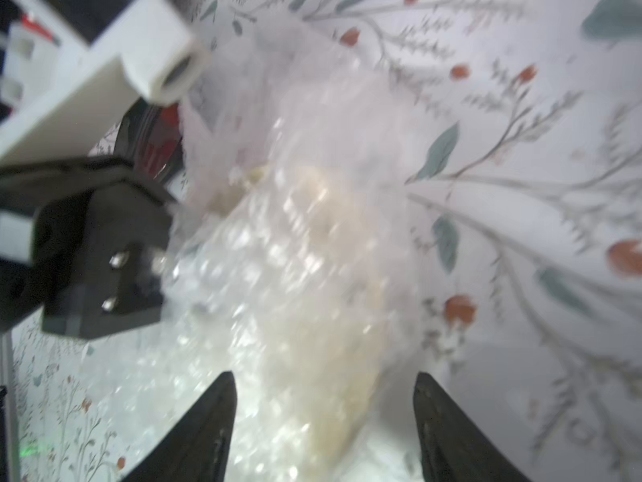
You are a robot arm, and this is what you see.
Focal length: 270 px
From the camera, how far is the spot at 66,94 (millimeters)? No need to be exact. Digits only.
97
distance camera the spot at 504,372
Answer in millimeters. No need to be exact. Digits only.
97
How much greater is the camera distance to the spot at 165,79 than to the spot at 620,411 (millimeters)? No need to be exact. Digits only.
27
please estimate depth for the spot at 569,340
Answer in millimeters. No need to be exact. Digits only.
89
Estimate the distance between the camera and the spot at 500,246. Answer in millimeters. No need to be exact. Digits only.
105
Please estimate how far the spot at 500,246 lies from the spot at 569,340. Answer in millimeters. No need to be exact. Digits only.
35
